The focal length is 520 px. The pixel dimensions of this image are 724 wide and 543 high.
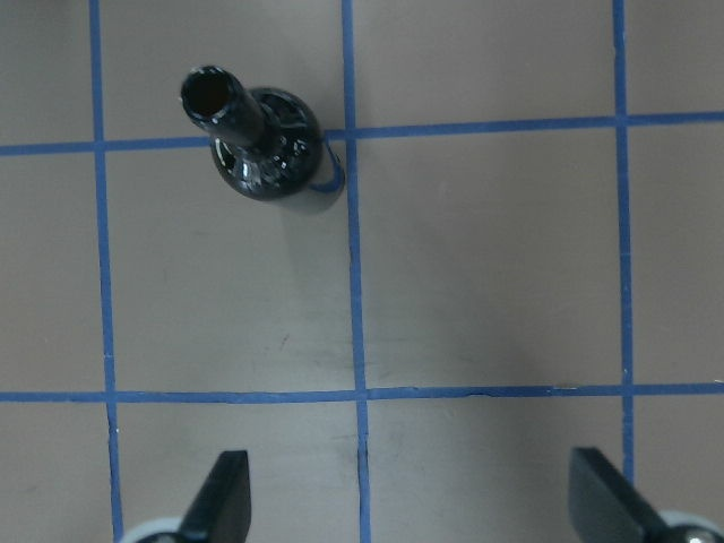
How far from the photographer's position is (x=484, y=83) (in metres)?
0.47

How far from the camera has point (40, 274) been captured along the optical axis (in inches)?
19.95

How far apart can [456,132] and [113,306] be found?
0.36 m

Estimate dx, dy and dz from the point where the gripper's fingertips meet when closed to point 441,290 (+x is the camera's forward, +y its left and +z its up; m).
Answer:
(0.320, -0.057, 0.040)

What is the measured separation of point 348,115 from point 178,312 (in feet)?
0.81

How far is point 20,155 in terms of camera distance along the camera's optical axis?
50.4cm

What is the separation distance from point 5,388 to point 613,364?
1.907 ft

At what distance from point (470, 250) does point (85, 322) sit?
373 millimetres

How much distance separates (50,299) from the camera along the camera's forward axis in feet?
1.66

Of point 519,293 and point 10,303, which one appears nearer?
point 519,293

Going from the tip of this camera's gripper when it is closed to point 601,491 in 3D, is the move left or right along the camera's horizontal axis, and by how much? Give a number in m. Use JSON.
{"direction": "right", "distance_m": 0.045}

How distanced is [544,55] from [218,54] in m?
0.30

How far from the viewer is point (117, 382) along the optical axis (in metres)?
0.50

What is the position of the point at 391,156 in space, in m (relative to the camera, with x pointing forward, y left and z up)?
(0.480, -0.023, 0.104)

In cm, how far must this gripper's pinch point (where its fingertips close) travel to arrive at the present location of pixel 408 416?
33.6

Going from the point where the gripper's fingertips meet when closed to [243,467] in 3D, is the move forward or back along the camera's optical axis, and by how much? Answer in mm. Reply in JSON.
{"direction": "back", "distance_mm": 21}

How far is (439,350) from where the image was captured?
48.2cm

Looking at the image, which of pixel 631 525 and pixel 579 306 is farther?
pixel 579 306

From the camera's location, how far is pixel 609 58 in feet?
1.52

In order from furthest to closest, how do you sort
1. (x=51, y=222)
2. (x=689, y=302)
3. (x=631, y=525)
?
(x=51, y=222) → (x=689, y=302) → (x=631, y=525)

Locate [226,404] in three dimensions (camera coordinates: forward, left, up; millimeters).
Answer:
(498, 133, -127)

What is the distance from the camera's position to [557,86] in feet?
1.53

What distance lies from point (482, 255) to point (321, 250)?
0.15 m

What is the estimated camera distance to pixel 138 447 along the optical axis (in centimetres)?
50.5

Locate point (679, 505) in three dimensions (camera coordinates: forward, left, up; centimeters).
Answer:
(47.2, -28.3, -21.3)

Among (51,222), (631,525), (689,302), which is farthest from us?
(51,222)

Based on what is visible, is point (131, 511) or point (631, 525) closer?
point (631, 525)
